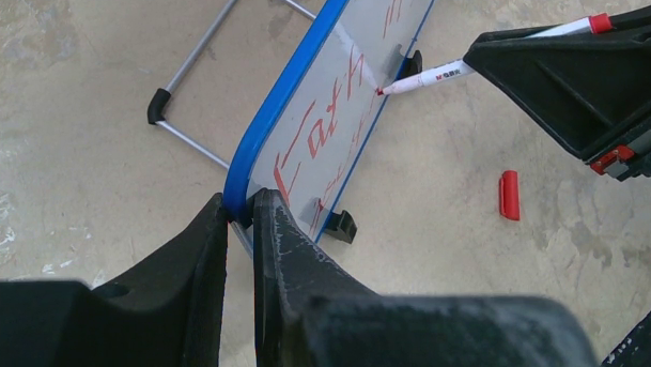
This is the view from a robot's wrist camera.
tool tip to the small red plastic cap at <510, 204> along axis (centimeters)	12.3
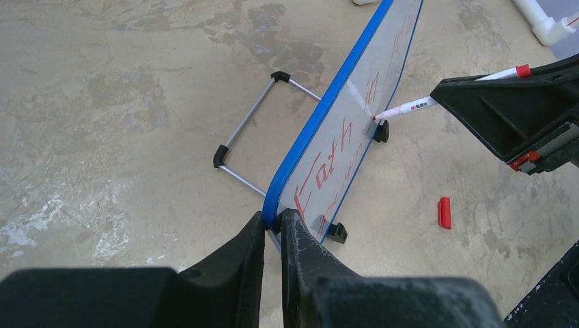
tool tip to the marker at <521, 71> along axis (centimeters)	11.6
